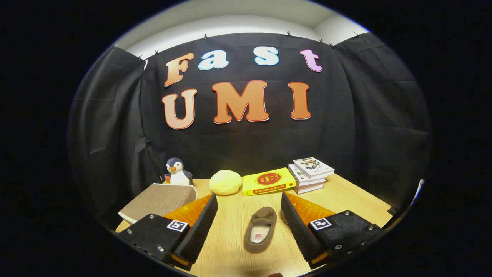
Query: If a text caption were centered exactly between the plush penguin and the yellow book, on which side of the caption would the plush penguin be: left or right?
Result: Left
Query: If a tape measure were stretched from the plush penguin to the yellow book, which way would it unroll in the image, right or left?
Result: Right
